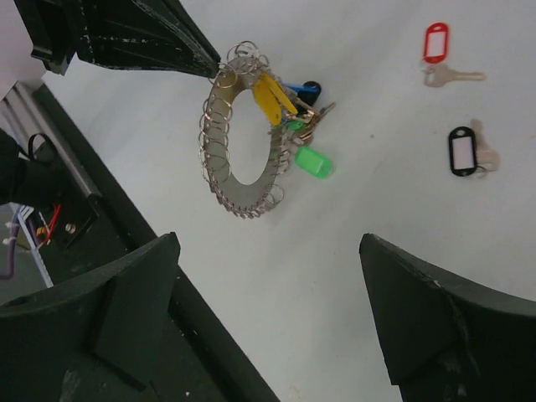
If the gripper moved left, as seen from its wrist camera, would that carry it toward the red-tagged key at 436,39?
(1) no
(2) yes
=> 1
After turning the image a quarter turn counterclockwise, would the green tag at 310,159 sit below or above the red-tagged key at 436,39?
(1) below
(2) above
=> 1
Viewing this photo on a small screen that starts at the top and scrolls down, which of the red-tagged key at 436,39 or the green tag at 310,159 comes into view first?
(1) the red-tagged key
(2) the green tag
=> 1
